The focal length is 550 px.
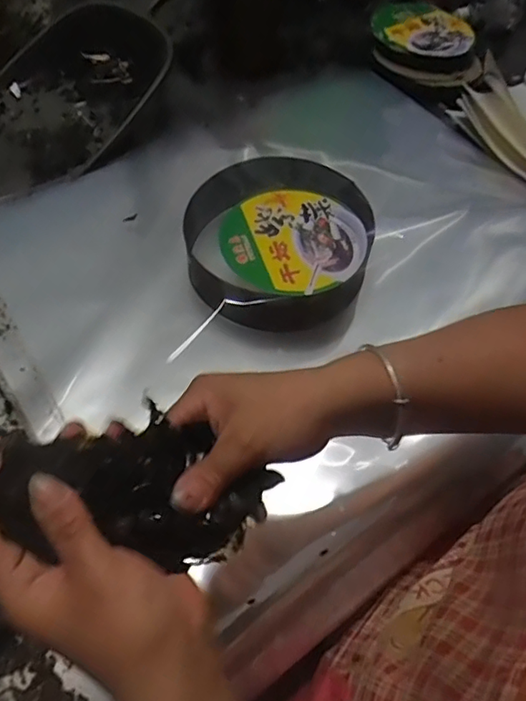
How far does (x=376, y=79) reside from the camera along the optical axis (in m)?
0.73

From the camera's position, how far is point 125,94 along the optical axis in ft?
2.30

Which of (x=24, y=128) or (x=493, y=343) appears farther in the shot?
(x=24, y=128)

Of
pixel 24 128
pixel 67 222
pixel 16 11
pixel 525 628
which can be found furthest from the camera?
pixel 16 11

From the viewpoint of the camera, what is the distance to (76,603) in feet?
0.80

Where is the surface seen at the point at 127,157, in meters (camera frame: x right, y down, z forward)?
(-0.163, -0.233, 0.650)

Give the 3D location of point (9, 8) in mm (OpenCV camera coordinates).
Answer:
(-394, -532, 833)

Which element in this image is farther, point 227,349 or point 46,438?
point 227,349

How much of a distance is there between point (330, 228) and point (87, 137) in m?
0.35

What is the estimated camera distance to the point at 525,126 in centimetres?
61.2

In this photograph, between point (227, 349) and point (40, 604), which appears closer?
point (40, 604)

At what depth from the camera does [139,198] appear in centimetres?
60.3

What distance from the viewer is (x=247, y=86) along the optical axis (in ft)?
2.56

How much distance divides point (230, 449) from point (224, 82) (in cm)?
65.0

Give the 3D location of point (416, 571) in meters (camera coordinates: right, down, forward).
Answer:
(0.127, 0.183, 0.459)

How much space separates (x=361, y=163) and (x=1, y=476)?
0.57 m

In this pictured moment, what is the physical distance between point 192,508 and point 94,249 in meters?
0.38

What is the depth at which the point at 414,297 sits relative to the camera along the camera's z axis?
0.69m

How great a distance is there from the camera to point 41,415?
48.0 centimetres

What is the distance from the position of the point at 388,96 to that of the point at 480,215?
230 millimetres

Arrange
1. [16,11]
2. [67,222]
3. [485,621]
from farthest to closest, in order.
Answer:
[16,11]
[67,222]
[485,621]

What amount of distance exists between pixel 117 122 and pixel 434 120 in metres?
0.41

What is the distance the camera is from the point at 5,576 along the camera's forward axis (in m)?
0.26
